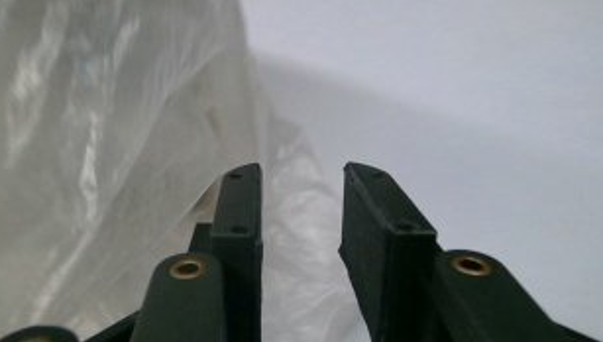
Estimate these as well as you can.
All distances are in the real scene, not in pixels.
Straight-line distance, the point at (275,8) to the point at (598,319): 32.3 cm.
The point at (440,321) and the point at (407,134) differ in depth, and the closer of them is the point at (440,321).
From where the picture was taken, the point at (275,325) is about 19.1 cm away.
